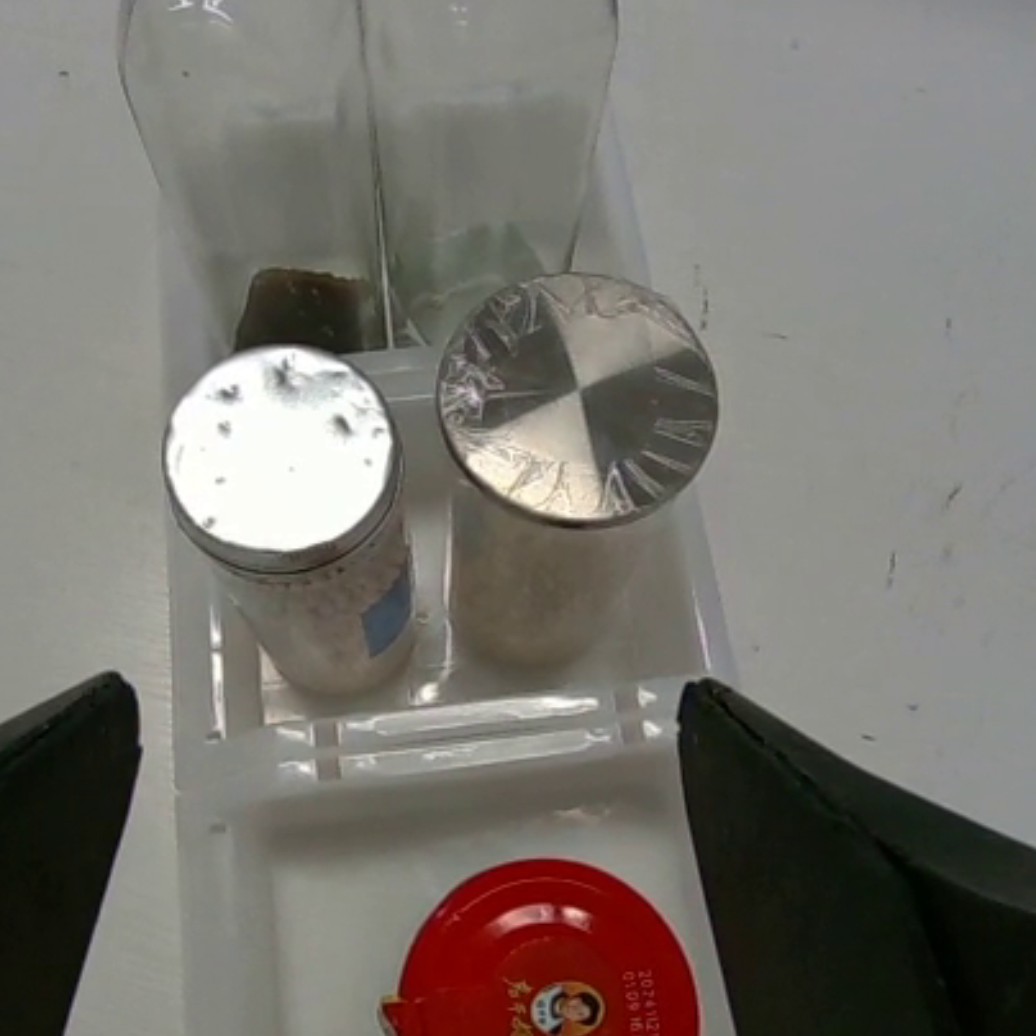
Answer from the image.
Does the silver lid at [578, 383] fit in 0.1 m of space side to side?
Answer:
Yes
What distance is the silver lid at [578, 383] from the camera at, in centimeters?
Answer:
24.4
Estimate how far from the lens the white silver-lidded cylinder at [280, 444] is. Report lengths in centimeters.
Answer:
24.5
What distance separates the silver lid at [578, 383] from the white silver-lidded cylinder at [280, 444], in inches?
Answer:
2.9
